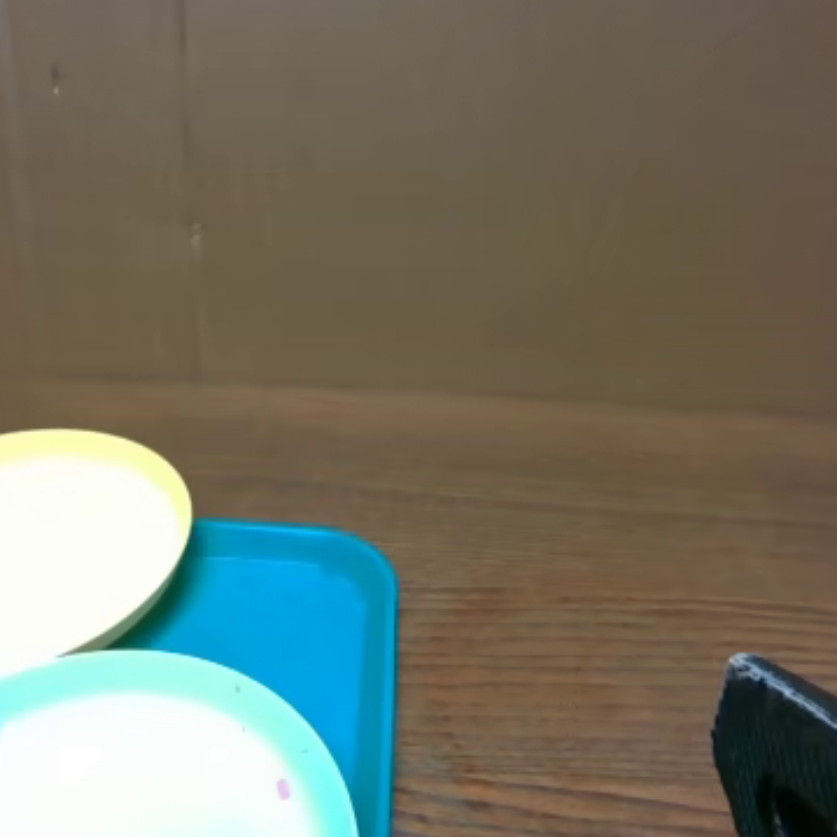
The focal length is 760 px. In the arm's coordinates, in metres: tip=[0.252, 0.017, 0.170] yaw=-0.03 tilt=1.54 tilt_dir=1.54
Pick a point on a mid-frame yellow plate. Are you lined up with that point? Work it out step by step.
Mid-frame yellow plate: pixel (1, 556)
Where the gripper would land if lowered vertically: below the picture
Offset right in the picture ≈ -0.182 m
Offset up in the picture ≈ 0.253 m
Picture right, in the arm's axes = (cos(yaw), sin(yaw)) = (cos(-0.03), sin(-0.03)) = (1.000, -0.030)
Picture up, in the arm's axes = (-sin(yaw), cos(yaw)) = (0.030, 1.000)
Move = offset right × picture right + offset up × picture up = -0.182 × (1.000, -0.030) + 0.253 × (0.030, 1.000) = (-0.174, 0.258) m
Goal = tip + move = (0.252, 0.017) + (-0.174, 0.258) = (0.078, 0.275) m
Distance to move = √((-0.174)² + 0.258²) = 0.311 m
Lined up (within 0.02 m)? 0.311 ≥ 0.02, so no
